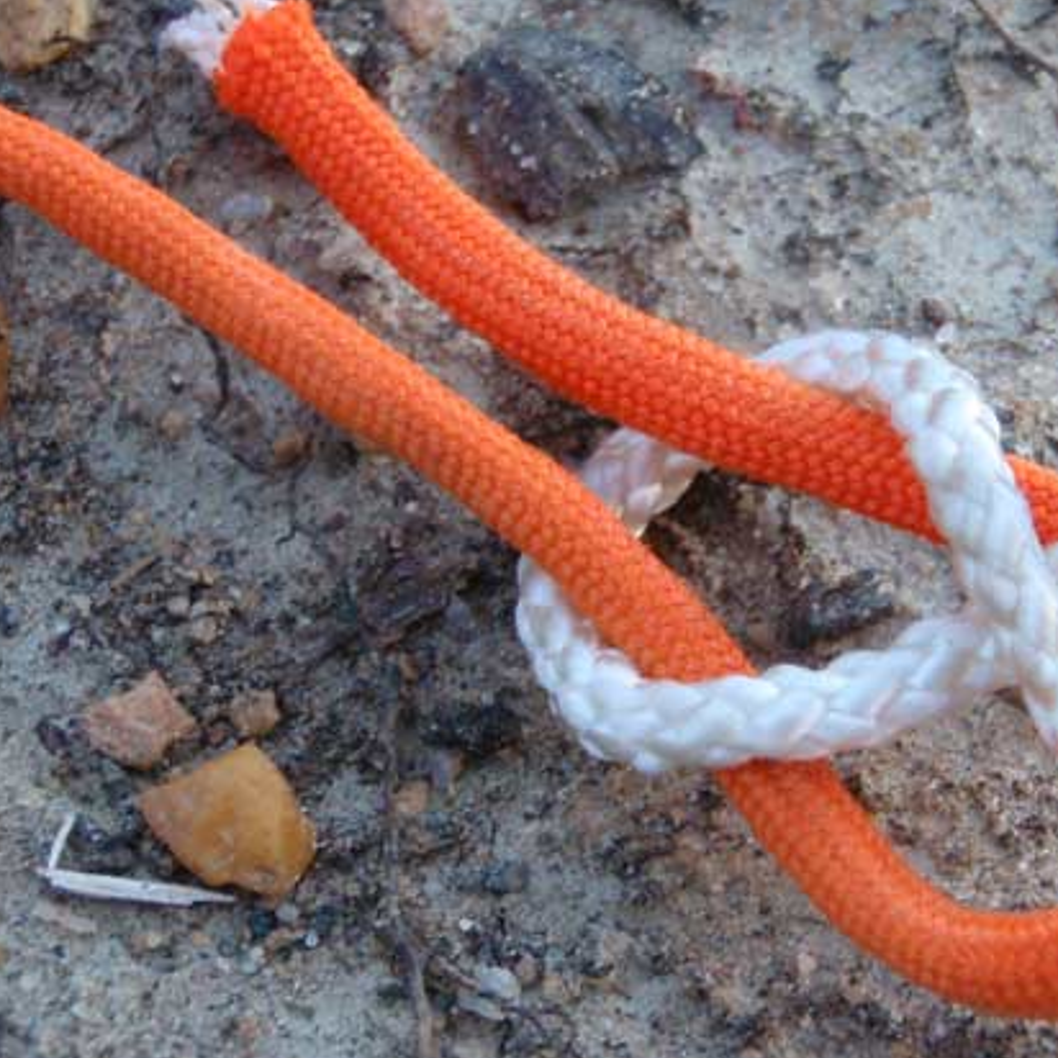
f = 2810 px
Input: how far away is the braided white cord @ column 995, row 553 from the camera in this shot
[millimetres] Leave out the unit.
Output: 189
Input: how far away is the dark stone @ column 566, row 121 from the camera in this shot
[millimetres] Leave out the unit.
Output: 226
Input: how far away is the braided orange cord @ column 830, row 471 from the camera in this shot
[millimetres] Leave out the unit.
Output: 200
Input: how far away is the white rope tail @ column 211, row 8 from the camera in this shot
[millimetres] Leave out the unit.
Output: 217
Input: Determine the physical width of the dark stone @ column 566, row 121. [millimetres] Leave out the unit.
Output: 20
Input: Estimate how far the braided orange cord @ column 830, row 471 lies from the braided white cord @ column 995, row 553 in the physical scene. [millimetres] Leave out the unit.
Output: 16
